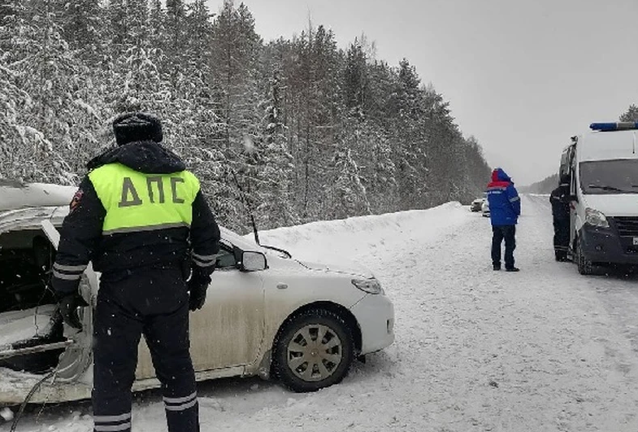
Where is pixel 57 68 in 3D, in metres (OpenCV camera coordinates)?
(-9.29, -5.23, 18.91)

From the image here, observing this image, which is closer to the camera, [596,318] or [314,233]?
[596,318]

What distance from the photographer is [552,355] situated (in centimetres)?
531

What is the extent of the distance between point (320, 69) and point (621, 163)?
29344mm

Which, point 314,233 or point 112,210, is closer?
point 112,210

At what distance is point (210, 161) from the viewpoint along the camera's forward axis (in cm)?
2315

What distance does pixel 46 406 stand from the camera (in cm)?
424

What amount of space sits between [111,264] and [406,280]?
280 inches

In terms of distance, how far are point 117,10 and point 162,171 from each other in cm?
2900

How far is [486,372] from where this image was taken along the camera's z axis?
4.94 m

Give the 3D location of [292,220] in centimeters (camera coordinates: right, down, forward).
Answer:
(-154, 28, 3052)

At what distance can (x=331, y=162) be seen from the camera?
37538 millimetres

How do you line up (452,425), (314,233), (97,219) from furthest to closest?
(314,233), (452,425), (97,219)

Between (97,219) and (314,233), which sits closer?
(97,219)

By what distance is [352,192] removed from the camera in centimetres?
3566

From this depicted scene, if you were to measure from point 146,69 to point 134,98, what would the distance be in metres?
1.34

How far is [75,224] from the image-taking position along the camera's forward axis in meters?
3.02

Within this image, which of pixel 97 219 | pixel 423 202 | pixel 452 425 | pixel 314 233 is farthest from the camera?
pixel 423 202

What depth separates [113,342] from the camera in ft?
10.3

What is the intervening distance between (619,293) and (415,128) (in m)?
43.2

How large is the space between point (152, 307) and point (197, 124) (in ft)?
67.8

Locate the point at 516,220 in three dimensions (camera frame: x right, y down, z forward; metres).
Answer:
(3.74, 0.08, 10.01)

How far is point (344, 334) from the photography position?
4698mm
